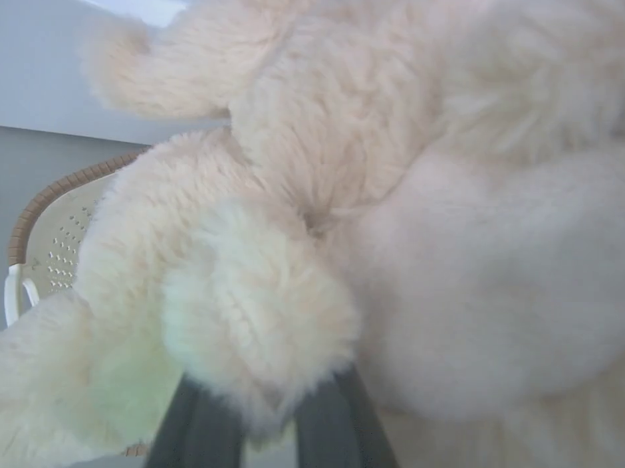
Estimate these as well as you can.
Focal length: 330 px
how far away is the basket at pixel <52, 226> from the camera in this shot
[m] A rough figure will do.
0.25 metres

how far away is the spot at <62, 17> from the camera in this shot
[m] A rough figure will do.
0.22 metres

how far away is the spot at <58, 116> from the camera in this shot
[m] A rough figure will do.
0.34 metres

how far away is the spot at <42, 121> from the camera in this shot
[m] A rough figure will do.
0.35 metres

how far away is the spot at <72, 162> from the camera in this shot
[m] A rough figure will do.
0.38 metres

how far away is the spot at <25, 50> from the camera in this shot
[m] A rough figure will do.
0.25 metres

